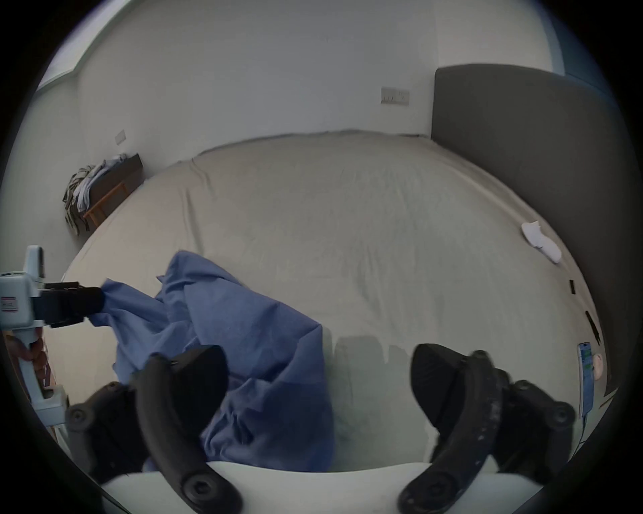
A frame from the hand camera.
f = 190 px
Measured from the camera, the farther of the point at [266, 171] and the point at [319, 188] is the point at [266, 171].
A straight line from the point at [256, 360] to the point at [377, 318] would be 13.9 cm long.
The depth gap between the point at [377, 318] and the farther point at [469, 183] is 24.2 cm.
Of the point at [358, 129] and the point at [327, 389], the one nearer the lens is the point at [327, 389].
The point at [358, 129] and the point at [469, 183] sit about 81.3 cm from each other.
